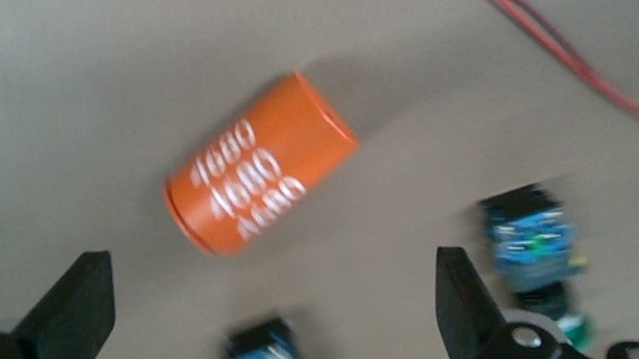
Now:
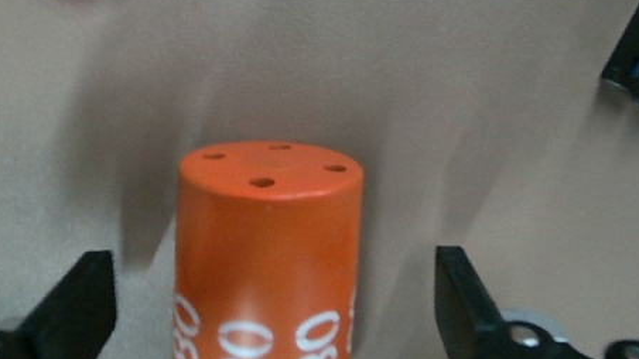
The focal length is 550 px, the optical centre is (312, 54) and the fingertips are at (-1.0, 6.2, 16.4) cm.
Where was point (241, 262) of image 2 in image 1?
[291, 130]
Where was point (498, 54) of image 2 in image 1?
[446, 151]
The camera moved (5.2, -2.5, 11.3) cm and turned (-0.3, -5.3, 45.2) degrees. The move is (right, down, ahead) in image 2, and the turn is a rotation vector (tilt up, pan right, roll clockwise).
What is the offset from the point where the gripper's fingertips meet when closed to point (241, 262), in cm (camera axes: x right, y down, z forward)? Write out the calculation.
Same point in image 1: (291, 130)
Lens distortion: small
Without the rotation = (291, 130) rotated by (0.3, 5.3, -45.2) degrees = (396, 101)
Shift in y = 101 − 262 = -161 px
Pixels from centre = 101 − 54 = 47 px
Depth = (focal length × move down − pixels from centre × move ahead) / shift = (550 × (-2.5) − 47 × 11.3) / (-161) = (-1375 − 531.1) / (-161) = -1906.1 / (-161) = 11.8 cm
Right of the camera = (x − centre x) × depth / focal length = (241 − 312) × 11.8 / 550 = -1.5 cm
Down from the camera = (y − centre y) × depth / focal length = (262 − 54) × 11.8 / 550 = 4.5 cm
Offset = (right, down, depth) − fingertips = (-1.5, 4.5, 11.8) − (-1.0, 6.2, 16.4) = (-0.5, -1.7, -4.6) cm
Would closing now pinch that exact spot? no
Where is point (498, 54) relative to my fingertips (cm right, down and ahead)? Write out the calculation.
Same point in image 1: (446, 151)
Lens distortion: small
Without the rotation = (446, 151) rotated by (0.3, 5.3, -45.2) degrees = (526, 4)
Shift in y = 4 − 54 = -50 px
Pixels from centre = 4 − 54 = -50 px
Depth = (focal length × move down − pixels from centre × move ahead) / shift = (550 × (-2.5) − (-50) × 11.3) / (-50) = (-1375 − (-565)) / (-50) = -810 / (-50) = 16.2 cm
Right of the camera = (x − centre x) × depth / focal length = (498 − 312) × 16.2 / 550 = 5.5 cm
Down from the camera = (y − centre y) × depth / focal length = (54 − 54) × 16.2 / 550 = 0.0 cm
Offset = (right, down, depth) − fingertips = (5.5, 0.0, 16.2) − (-1.0, 6.2, 16.4) = (6.5, -6.2, -0.2) cm
Would closing now pinch that exact spot? no
